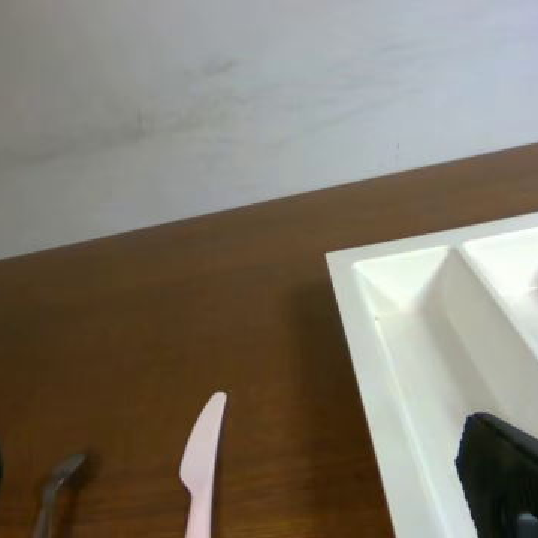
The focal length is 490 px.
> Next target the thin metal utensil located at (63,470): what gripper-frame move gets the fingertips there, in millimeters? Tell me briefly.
The thin metal utensil located at (63,470) is 108 millimeters left, 178 millimeters down and 150 millimeters forward.
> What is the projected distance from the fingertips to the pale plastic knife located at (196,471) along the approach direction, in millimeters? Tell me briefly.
137 millimeters.
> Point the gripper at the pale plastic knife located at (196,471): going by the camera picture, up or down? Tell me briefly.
Down, in the image.
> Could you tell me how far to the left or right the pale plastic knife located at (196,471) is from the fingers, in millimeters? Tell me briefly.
Maybe 22 millimeters left.
